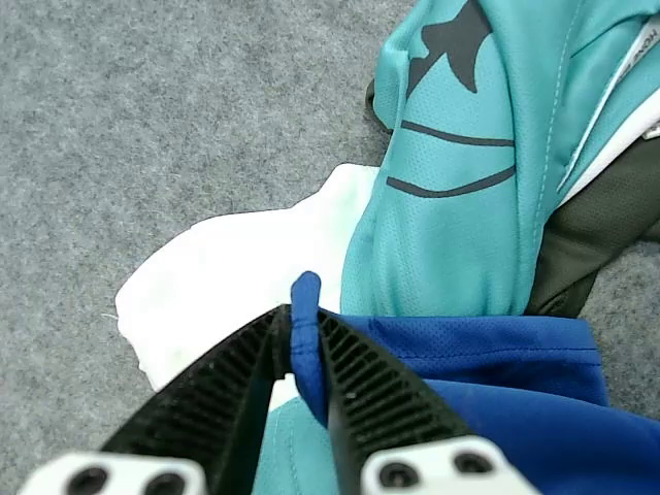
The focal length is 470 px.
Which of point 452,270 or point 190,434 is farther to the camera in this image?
point 452,270

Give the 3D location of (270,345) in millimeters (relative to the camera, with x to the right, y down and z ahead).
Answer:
(-12, 26, 116)

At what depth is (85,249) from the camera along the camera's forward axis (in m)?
0.230

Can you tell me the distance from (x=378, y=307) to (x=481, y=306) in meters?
0.035

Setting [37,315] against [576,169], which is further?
[37,315]

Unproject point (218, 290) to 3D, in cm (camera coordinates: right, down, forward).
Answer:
(-4.0, 1.9, 18.7)

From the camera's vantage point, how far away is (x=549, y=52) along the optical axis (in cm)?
15.3

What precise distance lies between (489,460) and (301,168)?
168mm

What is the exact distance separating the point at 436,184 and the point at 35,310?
0.199 meters

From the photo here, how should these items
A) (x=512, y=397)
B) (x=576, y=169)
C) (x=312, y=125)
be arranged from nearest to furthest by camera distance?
(x=512, y=397)
(x=576, y=169)
(x=312, y=125)

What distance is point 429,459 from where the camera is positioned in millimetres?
74

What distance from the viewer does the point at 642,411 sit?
0.641 ft

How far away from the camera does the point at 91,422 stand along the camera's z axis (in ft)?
0.723

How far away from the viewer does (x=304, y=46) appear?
23.1 cm

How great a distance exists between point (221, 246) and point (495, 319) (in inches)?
4.18

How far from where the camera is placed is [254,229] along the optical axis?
193 millimetres

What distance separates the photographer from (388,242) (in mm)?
160

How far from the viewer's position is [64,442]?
221mm

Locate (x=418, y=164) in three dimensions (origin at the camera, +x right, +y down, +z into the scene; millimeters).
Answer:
(34, -26, 157)

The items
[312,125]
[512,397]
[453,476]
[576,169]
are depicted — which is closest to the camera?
[453,476]

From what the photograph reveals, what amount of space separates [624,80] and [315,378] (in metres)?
0.158

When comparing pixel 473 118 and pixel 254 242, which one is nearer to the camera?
pixel 473 118

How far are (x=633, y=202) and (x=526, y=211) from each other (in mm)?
60
